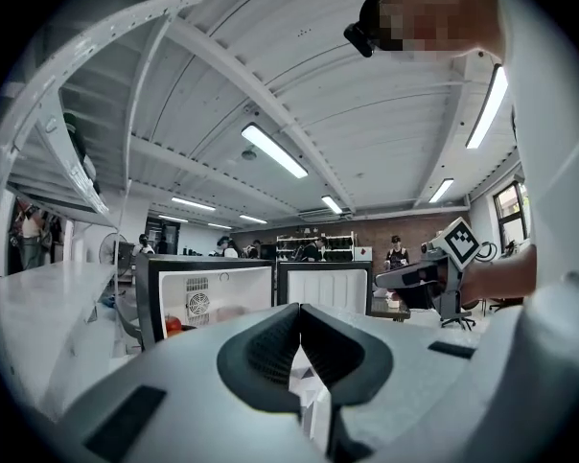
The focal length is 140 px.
**Which is further off, pixel <303, 181> or pixel <251, 111>?**
pixel <303, 181>

**Which has the lower depth value, pixel <388, 131> or pixel <363, 196>?**
pixel <388, 131>

**Depth estimate for pixel <198, 199>, please. Use m. Number only.**
4.10

**the depth at pixel <222, 309> (m)? Number only.**
0.54

**the depth at pixel <429, 223> (m)? Number only.**
3.32

